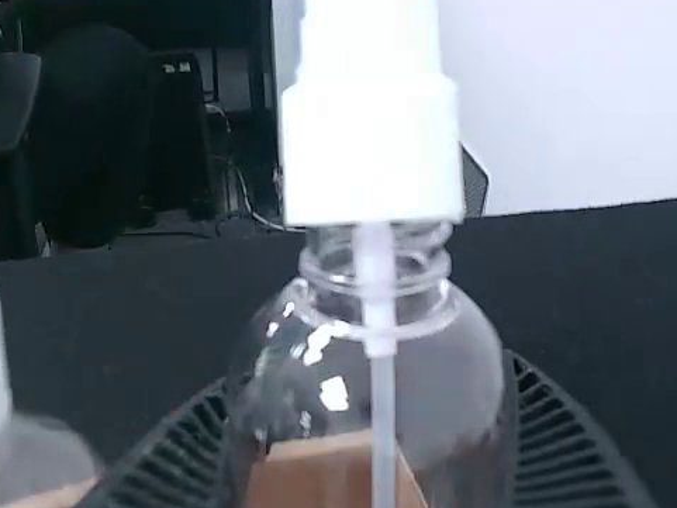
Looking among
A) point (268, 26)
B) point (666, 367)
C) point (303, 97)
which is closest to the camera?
point (303, 97)

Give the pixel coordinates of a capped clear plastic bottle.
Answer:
(324,404)

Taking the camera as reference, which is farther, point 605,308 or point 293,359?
point 605,308

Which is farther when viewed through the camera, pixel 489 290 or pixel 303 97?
pixel 489 290

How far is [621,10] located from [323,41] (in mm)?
641

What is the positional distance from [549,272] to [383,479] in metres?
0.22

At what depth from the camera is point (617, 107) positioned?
0.67 m

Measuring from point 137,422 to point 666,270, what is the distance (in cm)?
24.1

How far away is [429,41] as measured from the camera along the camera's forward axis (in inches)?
3.88

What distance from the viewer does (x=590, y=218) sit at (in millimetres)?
332

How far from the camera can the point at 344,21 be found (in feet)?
0.31

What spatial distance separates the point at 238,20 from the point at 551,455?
1.49m

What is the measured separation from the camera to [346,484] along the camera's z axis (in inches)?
3.83

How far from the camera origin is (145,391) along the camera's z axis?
0.767 ft

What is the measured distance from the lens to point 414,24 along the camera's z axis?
96 mm

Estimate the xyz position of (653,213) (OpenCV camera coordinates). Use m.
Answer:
(0.165, -0.021, 0.337)

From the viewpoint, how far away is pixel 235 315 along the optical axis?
0.873ft

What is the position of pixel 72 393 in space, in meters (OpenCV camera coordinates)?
(-0.097, 0.051, 0.233)
